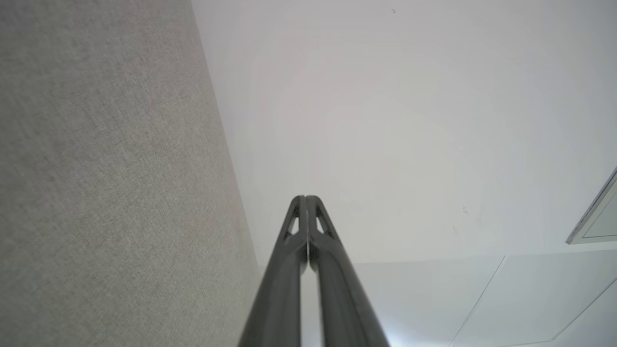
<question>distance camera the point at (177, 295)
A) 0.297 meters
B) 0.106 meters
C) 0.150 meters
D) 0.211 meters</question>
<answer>D</answer>
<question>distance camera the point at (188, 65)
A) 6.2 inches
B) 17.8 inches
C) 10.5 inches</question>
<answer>C</answer>
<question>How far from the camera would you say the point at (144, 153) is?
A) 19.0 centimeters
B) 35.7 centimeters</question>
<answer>A</answer>
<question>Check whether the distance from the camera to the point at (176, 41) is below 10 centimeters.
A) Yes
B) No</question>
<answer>B</answer>
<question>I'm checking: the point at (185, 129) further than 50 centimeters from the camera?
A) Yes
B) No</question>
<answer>B</answer>
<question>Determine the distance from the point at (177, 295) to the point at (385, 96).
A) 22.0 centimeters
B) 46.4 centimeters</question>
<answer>B</answer>
